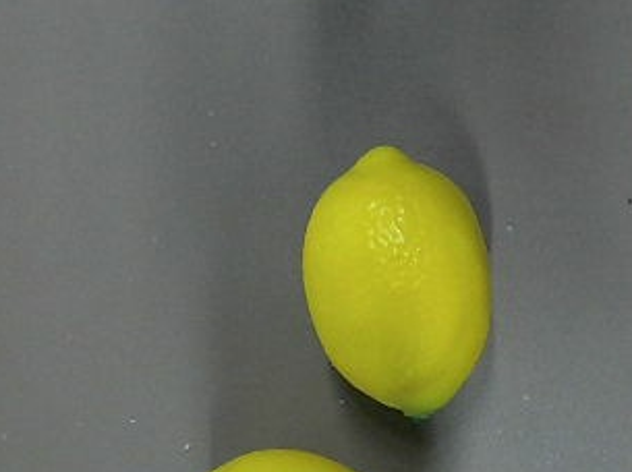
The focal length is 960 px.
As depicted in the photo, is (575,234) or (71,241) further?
(71,241)

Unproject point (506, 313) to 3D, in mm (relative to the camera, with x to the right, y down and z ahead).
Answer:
(73, 30, 363)

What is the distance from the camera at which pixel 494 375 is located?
36.5 cm

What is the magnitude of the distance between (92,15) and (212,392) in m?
0.160

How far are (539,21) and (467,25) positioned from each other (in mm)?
28

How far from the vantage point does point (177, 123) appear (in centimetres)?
38.7

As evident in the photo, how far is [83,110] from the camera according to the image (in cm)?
39.5

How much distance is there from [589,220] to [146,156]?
17.7 centimetres

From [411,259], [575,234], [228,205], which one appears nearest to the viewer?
[411,259]

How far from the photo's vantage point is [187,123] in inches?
15.20

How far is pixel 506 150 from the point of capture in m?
0.360

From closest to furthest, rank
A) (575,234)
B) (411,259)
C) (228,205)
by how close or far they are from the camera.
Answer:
1. (411,259)
2. (575,234)
3. (228,205)

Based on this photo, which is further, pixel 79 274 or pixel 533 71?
pixel 79 274

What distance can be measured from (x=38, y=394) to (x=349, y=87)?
0.582 feet

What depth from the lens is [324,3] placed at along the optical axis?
37.3 cm

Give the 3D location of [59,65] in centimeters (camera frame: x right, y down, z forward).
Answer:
(-10.4, -7.0, 39.6)

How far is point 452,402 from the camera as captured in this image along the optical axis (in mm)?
369

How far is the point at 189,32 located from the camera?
0.384 m

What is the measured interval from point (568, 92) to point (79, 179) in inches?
7.79

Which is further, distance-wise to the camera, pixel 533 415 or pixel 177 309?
pixel 177 309

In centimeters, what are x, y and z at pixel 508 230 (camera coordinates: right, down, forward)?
(7.3, -0.2, 36.1)

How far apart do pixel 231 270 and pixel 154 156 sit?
5.5 centimetres

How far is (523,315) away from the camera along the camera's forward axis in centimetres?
36.2
